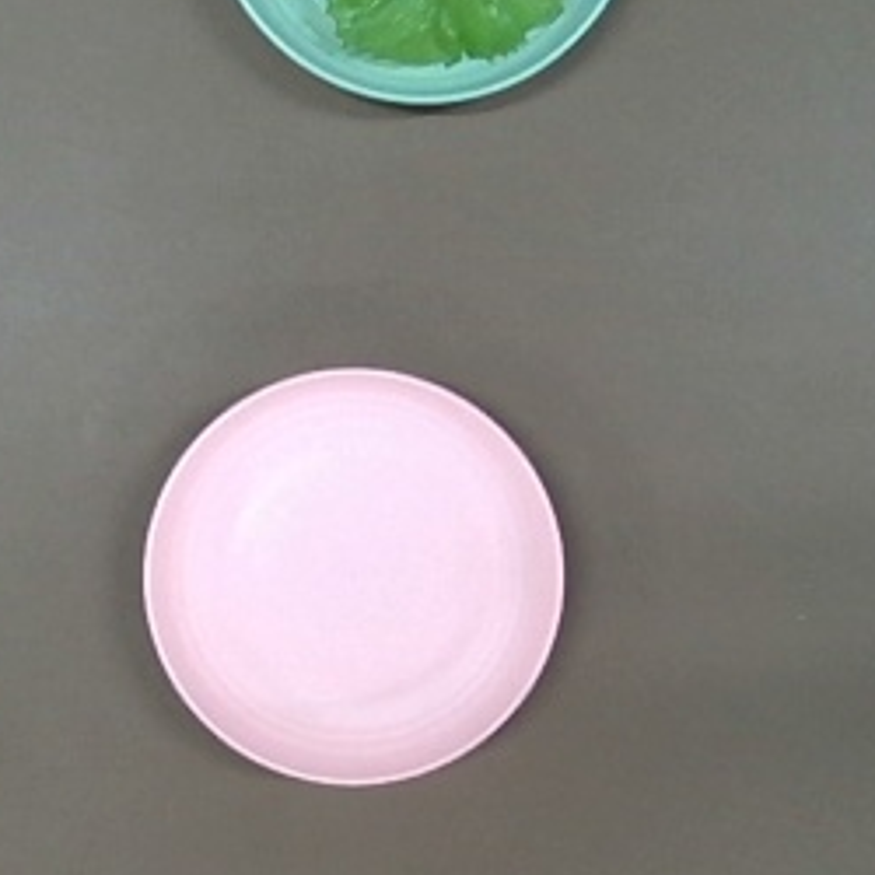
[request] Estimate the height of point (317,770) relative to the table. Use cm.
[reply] 1.6
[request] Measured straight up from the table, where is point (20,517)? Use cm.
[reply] 0.0
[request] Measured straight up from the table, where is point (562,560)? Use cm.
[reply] 1.8
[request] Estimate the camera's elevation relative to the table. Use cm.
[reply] 66.4
